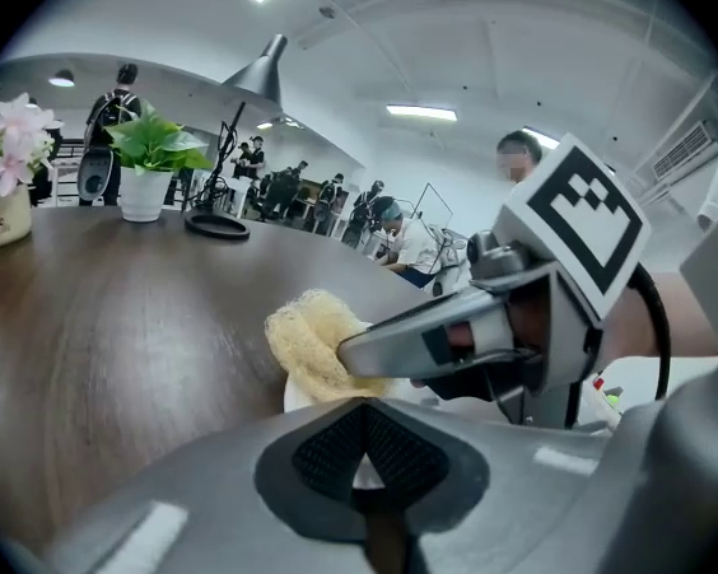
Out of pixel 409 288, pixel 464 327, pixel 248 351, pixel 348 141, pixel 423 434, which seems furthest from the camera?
pixel 348 141

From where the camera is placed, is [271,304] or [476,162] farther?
[476,162]

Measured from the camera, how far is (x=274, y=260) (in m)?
0.331

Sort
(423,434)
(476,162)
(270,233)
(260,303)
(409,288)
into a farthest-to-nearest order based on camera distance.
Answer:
1. (476,162)
2. (409,288)
3. (270,233)
4. (260,303)
5. (423,434)

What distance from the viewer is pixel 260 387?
0.367 ft

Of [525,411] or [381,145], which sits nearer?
[525,411]

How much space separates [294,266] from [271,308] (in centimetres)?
15.6

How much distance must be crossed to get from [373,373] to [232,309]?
150 millimetres

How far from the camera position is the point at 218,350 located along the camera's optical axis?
0.122 metres

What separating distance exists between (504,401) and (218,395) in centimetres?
17.2

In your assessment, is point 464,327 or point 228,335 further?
point 228,335

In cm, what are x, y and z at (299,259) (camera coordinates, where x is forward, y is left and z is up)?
(39.4, 12.4, 6.0)

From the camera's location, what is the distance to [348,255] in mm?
637

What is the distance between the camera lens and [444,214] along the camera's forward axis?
9.264 feet

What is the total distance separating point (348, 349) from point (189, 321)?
13.8 centimetres

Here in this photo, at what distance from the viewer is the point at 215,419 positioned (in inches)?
3.11

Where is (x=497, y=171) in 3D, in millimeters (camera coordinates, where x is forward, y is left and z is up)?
(2636, -2341, 2032)

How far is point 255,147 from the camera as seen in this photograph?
10.244 feet

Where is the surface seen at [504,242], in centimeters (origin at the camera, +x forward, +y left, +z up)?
(9.9, -8.7, 2.8)

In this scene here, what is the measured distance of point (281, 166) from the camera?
347.6 centimetres

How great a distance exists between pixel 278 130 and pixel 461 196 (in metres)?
3.749

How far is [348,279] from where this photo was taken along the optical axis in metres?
0.400

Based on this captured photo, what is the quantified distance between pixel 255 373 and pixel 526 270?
0.173 m
